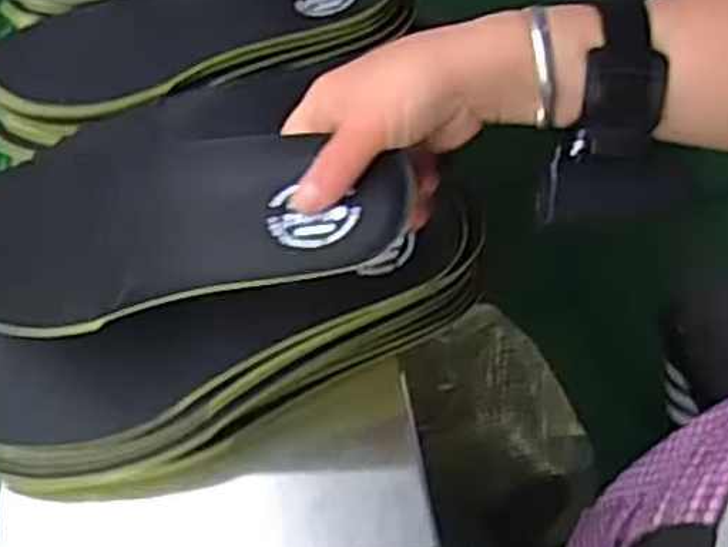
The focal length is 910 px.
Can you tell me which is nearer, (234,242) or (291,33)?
(234,242)

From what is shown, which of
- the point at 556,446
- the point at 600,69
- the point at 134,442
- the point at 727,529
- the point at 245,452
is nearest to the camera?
the point at 727,529

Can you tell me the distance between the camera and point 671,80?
38.5 centimetres

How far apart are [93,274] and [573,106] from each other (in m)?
0.239

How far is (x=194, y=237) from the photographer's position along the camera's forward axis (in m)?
0.430

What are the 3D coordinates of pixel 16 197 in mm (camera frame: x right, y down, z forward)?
(-178, -40, 476)

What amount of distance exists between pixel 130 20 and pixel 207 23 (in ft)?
0.171

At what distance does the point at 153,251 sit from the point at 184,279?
22 mm

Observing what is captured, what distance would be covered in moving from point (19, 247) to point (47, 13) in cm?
27.4

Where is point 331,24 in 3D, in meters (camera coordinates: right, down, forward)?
(-0.021, -0.162, 0.584)

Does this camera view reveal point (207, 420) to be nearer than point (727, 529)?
No

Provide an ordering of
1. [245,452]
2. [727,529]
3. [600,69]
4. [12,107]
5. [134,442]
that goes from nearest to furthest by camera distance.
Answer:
[727,529] < [600,69] < [134,442] < [245,452] < [12,107]

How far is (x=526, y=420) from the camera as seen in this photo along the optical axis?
1.110 metres

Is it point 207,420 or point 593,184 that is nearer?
point 593,184

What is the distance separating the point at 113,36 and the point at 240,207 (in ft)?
0.830

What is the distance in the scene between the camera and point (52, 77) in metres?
0.612

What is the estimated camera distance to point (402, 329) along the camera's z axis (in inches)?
20.64

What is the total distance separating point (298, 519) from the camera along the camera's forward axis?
1.696 ft

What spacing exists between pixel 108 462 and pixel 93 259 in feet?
0.394

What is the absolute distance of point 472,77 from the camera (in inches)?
15.55

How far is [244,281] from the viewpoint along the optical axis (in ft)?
1.374

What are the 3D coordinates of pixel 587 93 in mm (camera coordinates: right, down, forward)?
(99, -80, 394)

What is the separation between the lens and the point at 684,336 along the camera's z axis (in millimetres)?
1084
